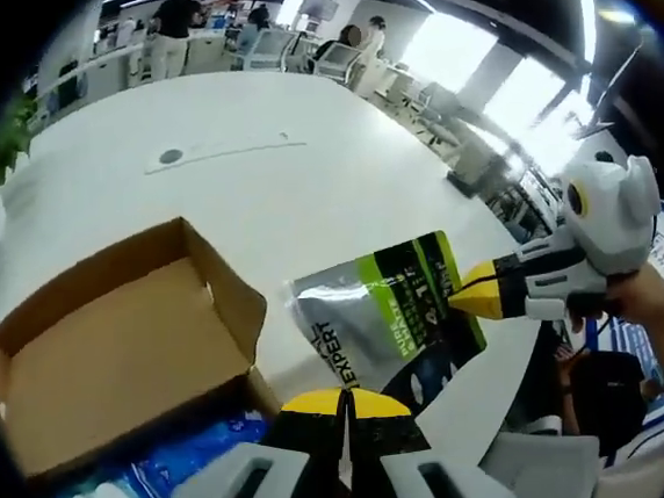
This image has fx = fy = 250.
### Okay, the spot at (298, 283) versus the white table at (255, 194): which one's closer to the camera?
the spot at (298, 283)

### Find the depth of the pouch at (383, 322). Round it.
approximately 15 centimeters

### What's the camera's distance to the spot at (194, 363)? Round it.
approximately 11 centimeters

### Is the camera closer to the spot at (330, 287) than to the spot at (368, 406)? Yes or no?
no

### From where this photo was taken, how far away is the spot at (257, 196)? Round it.
approximately 31 centimeters

### I want to know how far the spot at (338, 423) is from the camera. Round it.
approximately 7 centimeters

